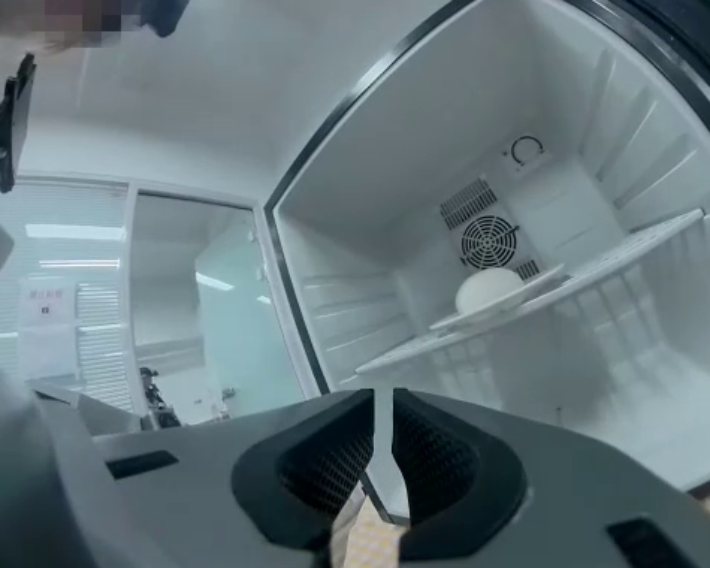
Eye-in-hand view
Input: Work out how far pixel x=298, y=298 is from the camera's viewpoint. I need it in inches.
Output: Maybe 10.5 in.
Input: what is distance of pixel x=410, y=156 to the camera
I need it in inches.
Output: Approximately 10.4 in.
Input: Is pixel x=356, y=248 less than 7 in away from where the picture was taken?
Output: no
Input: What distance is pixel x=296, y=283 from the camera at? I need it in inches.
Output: 10.6 in or so.
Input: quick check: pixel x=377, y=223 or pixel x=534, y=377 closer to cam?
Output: The nearer one is pixel x=534, y=377.
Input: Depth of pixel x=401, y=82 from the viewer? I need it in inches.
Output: Pixel x=401, y=82 sits about 6.6 in away.
